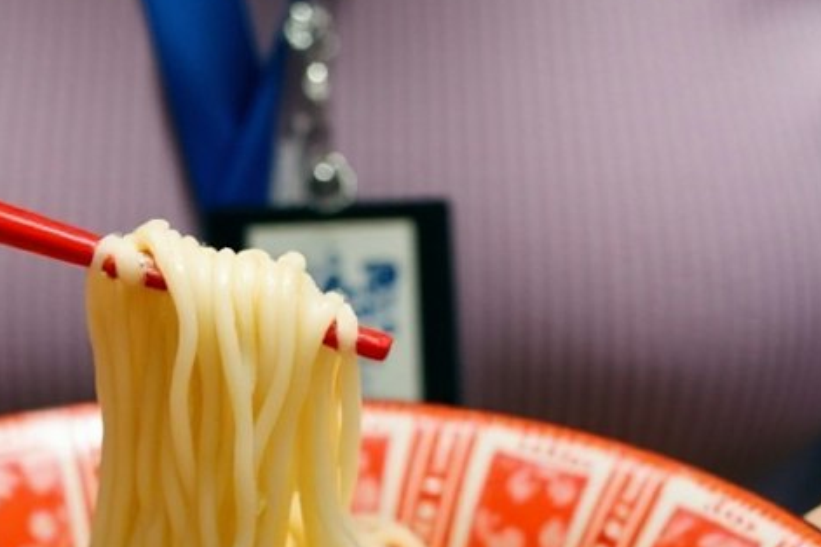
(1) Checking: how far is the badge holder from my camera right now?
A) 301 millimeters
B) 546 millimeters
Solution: B) 546 millimeters
